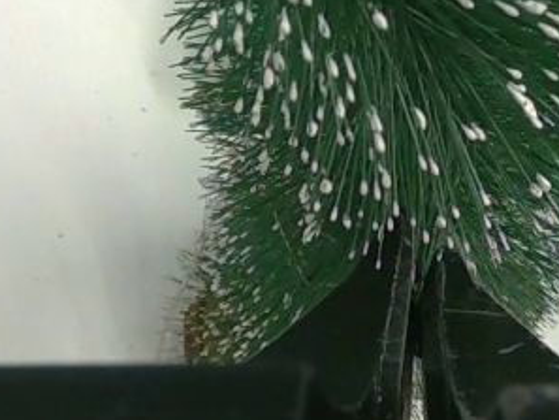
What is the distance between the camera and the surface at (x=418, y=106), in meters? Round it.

approximately 0.13 m

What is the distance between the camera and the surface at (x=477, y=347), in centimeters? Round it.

approximately 8 cm

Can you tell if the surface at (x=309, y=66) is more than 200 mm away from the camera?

nope

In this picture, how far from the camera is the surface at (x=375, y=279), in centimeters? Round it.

approximately 11 cm

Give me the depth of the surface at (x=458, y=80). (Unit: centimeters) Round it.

approximately 13 cm

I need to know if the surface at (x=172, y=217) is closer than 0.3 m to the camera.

nope

